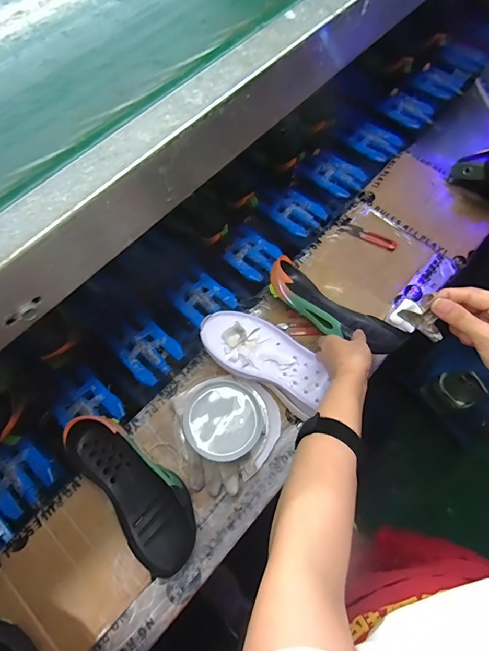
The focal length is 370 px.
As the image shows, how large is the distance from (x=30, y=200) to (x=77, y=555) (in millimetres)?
489

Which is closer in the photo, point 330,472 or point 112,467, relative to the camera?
point 330,472

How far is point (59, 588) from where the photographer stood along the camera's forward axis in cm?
51.0

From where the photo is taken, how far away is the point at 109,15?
0.383 m

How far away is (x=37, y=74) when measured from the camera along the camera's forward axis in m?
0.346

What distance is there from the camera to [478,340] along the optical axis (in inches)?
13.75

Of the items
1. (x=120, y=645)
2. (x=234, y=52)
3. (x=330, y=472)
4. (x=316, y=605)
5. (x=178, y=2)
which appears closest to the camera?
(x=316, y=605)

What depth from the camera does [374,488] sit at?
120.7 cm

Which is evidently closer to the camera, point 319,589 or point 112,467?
point 319,589

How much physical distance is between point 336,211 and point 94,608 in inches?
37.41

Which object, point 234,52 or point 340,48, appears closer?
point 234,52

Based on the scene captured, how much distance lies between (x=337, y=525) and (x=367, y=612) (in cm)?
16.5

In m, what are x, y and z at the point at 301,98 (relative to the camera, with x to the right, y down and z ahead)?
(0.066, -0.262, 0.431)

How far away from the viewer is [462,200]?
29.91 inches

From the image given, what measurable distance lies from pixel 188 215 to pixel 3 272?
0.460 m

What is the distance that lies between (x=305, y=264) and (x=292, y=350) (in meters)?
0.195

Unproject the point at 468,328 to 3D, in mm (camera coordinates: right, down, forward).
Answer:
(212, 3, 352)

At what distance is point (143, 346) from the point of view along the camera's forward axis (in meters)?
0.670

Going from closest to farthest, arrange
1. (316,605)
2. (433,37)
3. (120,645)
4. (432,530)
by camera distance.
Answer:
(316,605), (120,645), (433,37), (432,530)

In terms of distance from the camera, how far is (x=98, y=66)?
1.139 feet

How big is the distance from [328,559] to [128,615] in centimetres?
39.7

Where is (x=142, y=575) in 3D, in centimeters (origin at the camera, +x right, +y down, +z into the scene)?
(-13.8, 34.1, 50.7)

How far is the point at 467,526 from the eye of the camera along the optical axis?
118.4 cm
